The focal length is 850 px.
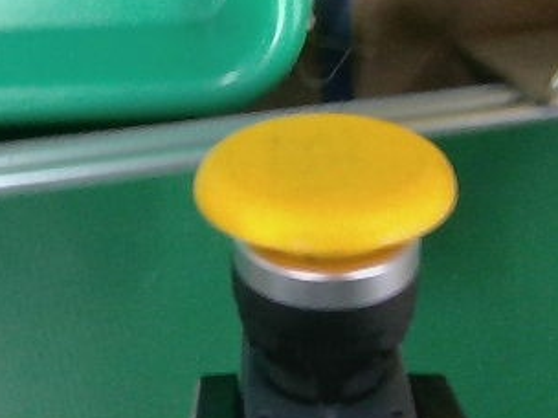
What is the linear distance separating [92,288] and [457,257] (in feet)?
0.29

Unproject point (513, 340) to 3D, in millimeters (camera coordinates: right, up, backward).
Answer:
(59, -33, -221)

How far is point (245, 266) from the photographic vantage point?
12.8 cm

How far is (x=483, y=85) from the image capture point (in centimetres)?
21.9

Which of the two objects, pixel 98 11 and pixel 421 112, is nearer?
pixel 421 112

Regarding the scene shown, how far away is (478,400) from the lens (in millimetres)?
227

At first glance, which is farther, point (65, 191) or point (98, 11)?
point (98, 11)

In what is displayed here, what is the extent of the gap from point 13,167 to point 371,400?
10.5 centimetres

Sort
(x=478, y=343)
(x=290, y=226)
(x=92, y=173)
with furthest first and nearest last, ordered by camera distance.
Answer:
(x=478, y=343), (x=92, y=173), (x=290, y=226)

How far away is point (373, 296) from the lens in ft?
0.41

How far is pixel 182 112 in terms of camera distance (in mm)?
228

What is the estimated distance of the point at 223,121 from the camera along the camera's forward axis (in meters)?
0.21

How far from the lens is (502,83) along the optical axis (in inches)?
8.64

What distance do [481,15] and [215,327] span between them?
0.12 m

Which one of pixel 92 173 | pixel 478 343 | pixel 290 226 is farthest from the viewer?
pixel 478 343

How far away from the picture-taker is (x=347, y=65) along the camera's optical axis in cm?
25.9

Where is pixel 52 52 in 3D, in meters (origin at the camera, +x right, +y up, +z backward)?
(-0.063, 0.043, -0.232)

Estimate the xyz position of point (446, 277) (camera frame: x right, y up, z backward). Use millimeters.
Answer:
(41, -17, -212)

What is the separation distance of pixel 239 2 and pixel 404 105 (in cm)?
5.4

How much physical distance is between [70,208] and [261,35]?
0.07 meters

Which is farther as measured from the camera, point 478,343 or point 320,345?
point 478,343

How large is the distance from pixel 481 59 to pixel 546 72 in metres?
0.02

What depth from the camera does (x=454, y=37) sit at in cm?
25.9
